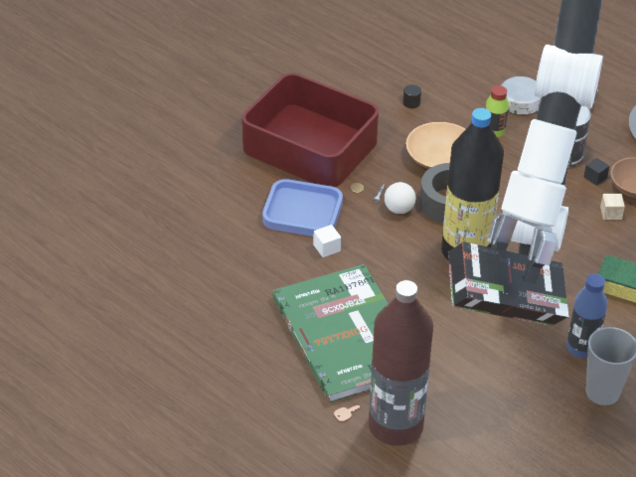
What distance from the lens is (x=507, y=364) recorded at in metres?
2.504

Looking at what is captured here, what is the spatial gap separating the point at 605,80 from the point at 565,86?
980mm

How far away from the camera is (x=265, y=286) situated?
2623mm

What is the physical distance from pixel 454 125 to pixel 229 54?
511 millimetres

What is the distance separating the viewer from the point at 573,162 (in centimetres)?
284.4

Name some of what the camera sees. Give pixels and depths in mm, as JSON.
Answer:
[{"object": "cube", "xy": [612, 206], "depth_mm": 2732}, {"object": "bin", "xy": [310, 129], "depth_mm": 2919}]

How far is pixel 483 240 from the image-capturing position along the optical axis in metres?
2.627

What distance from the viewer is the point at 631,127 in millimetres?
2917

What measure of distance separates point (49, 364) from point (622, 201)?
3.469 feet

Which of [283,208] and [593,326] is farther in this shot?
[283,208]

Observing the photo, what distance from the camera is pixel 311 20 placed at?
317.6 centimetres

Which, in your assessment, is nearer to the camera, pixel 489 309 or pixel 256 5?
pixel 489 309

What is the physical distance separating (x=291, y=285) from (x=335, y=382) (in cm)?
22.6

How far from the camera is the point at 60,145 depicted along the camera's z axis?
288.1 cm

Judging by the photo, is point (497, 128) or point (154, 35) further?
point (154, 35)

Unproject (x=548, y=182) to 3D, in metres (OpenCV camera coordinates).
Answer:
(0.319, -0.078, 2.103)

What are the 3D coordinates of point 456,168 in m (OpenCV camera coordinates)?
(0.231, -0.117, 2.526)

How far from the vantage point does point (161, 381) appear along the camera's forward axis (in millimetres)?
2468
